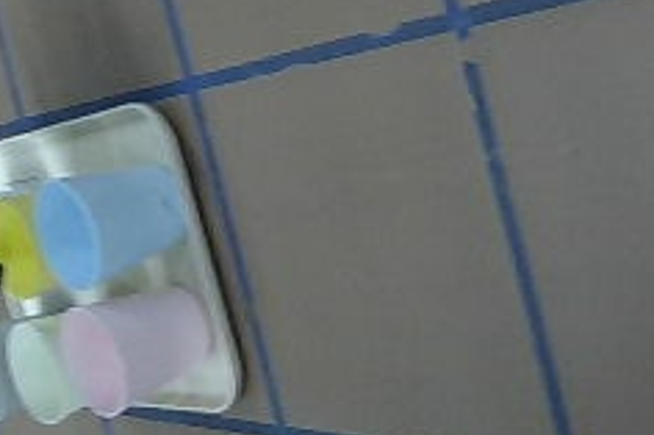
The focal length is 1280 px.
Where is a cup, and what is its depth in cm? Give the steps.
Pixel: (131, 344)
Edge pixels: (67, 369), (213, 333)
Apparent span = sqrt((213 - 67)**2 + (369 - 333)**2) = 150 px
Physical span ~ 10.2 cm
Depth = focal length * physical span / apparent span = 1280 * 10.2 / 150 = 87.0 cm
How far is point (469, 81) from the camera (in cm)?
64.7
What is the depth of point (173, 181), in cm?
86.9
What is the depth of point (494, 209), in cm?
65.4
